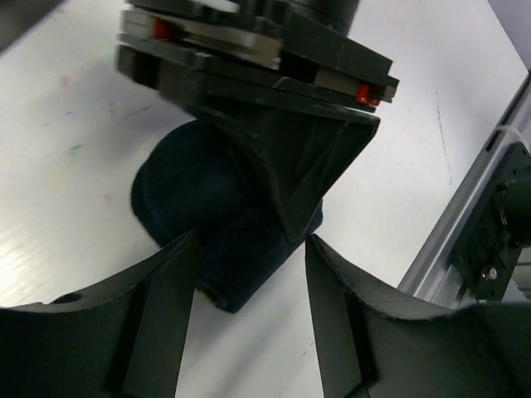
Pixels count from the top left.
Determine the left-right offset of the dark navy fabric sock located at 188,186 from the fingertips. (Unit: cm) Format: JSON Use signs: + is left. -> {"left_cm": 3.7}
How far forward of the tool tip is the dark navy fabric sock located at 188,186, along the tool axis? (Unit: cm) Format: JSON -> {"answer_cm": 4.1}
